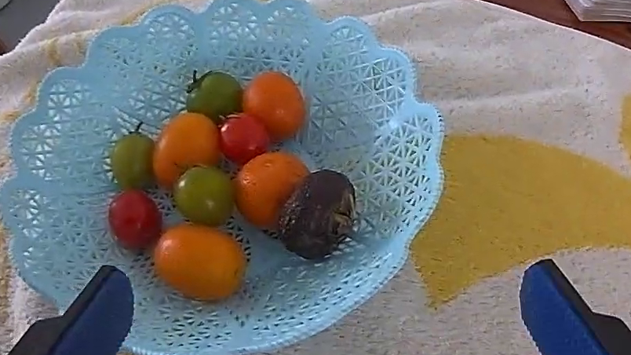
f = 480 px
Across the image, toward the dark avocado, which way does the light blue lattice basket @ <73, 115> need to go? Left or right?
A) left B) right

B

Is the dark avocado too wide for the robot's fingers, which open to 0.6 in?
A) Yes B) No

A

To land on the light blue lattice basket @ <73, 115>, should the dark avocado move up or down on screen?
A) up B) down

A

